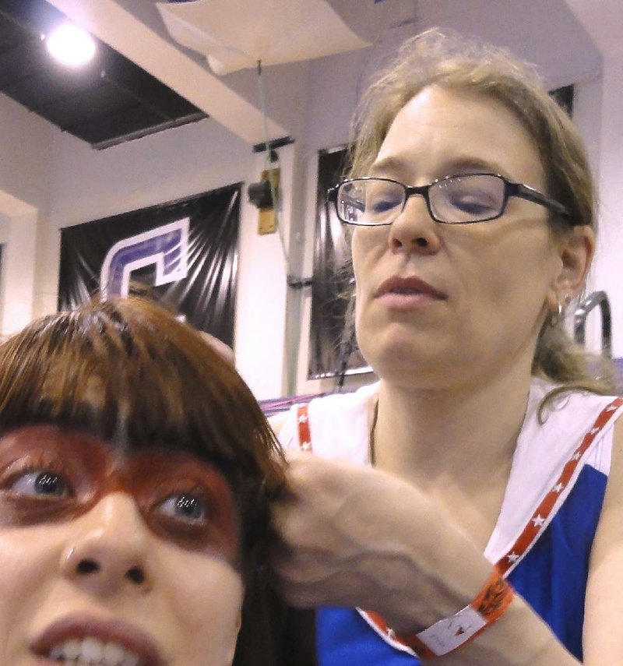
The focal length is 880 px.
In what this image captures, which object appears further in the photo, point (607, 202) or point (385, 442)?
point (607, 202)

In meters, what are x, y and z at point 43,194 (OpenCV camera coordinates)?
(-1.41, -0.73, 4.62)

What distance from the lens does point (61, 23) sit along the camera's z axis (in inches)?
143

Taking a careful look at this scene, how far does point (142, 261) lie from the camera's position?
4.06m

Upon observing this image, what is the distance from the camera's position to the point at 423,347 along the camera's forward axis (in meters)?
0.81

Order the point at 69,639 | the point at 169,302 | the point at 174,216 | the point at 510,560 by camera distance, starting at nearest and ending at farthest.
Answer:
1. the point at 69,639
2. the point at 169,302
3. the point at 510,560
4. the point at 174,216

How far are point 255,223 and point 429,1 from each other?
3.63 feet

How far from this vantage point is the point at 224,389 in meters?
0.55

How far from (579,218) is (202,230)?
304cm

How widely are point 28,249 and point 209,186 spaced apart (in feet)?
3.81

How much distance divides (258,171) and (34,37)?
3.76ft

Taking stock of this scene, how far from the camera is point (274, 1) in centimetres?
264

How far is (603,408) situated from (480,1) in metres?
2.72

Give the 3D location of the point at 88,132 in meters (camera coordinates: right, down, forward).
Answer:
(-1.14, -1.02, 4.48)

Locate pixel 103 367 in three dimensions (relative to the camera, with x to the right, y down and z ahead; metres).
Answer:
(-0.12, 0.02, 0.53)

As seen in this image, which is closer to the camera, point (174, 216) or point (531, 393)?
point (531, 393)

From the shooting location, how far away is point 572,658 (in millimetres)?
596

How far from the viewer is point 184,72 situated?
3293 mm

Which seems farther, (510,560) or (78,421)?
(510,560)

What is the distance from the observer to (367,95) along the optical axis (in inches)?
42.8

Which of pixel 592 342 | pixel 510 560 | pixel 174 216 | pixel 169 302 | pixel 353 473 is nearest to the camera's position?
pixel 353 473

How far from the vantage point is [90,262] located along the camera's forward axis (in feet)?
14.2

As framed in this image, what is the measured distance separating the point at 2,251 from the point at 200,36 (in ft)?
7.70
